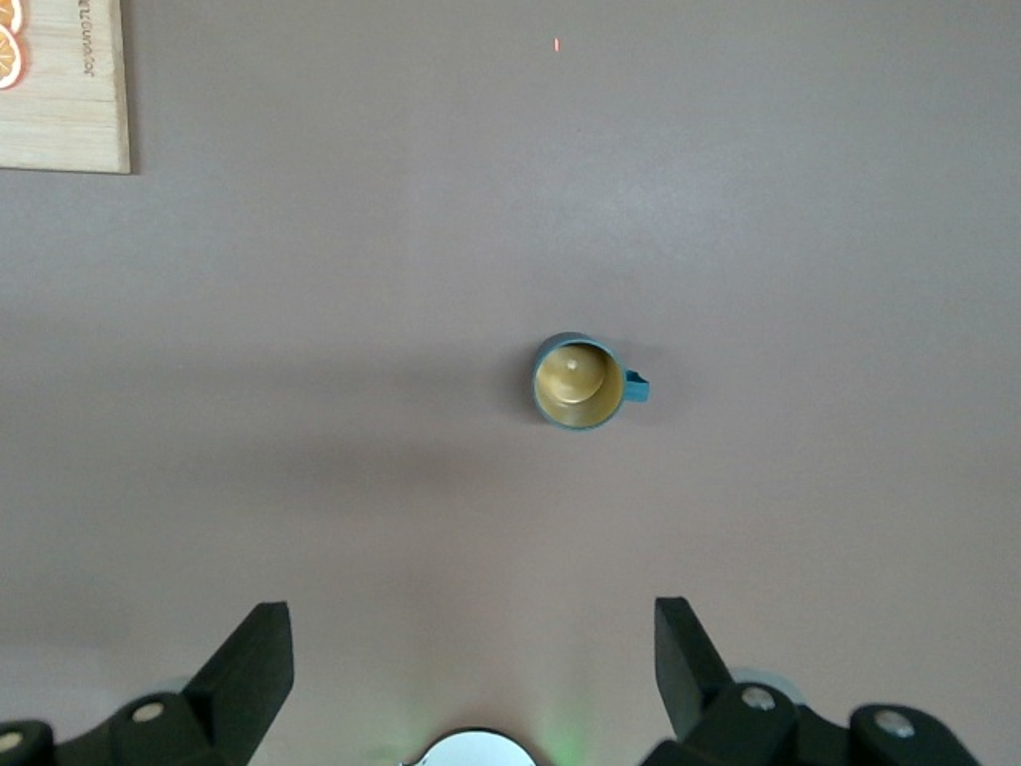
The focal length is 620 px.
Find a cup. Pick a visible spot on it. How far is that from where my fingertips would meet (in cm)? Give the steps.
Where the fingertips would meet: pixel (473, 610), depth ~ 16.4 cm
Cup: pixel (583, 383), depth ~ 62.8 cm
Ahead = object depth - fingertip depth = 62.8 - 16.4 = 46.4 cm
Right of the fingertips ~ 8.0 cm
Down from the fingertips ~ -6.1 cm
Distance = sqrt(ahead**2 + right**2 + down**2) = sqrt(46.4**2 + 8.0**2 + (-6.1)**2) = 47.5 cm
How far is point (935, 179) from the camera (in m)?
0.583
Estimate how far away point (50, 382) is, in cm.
64.9
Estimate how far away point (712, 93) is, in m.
0.576
